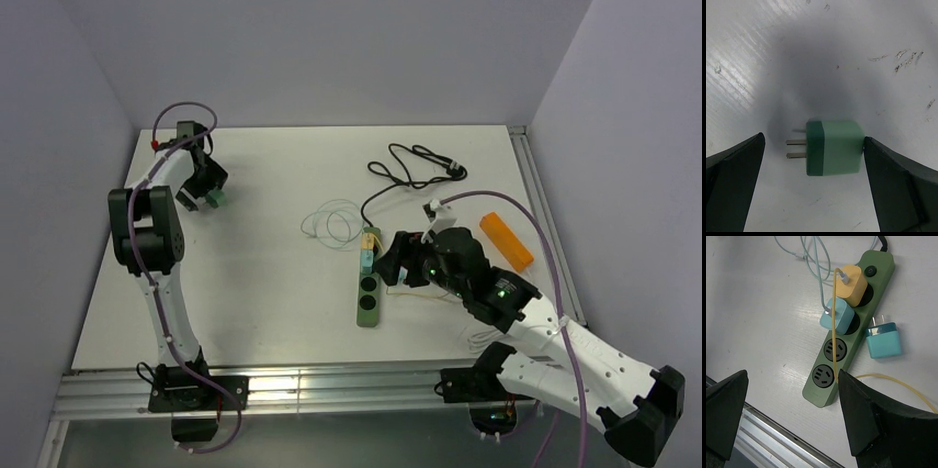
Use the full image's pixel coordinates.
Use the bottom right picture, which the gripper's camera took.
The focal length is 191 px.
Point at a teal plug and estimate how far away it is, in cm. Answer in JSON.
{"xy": [884, 343], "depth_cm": 26.0}
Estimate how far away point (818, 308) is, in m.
0.343
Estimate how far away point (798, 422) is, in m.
0.344
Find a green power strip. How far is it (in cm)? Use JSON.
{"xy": [843, 347], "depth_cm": 28.2}
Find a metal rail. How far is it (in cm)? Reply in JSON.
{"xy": [761, 430], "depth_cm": 38.5}
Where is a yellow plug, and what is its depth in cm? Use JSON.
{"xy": [852, 280], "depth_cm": 24.1}
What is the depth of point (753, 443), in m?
0.394
